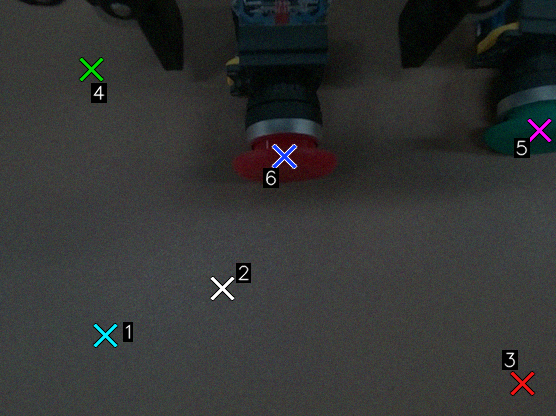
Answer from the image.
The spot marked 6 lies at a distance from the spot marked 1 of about 10.4 centimeters.
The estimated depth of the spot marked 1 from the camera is 15.4 centimeters.
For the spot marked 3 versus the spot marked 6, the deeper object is the spot marked 3.
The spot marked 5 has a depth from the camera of 14.2 centimeters.
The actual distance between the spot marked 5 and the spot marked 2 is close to 13.7 centimeters.
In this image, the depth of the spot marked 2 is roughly 15.7 centimeters.
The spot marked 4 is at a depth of 16.1 centimeters.
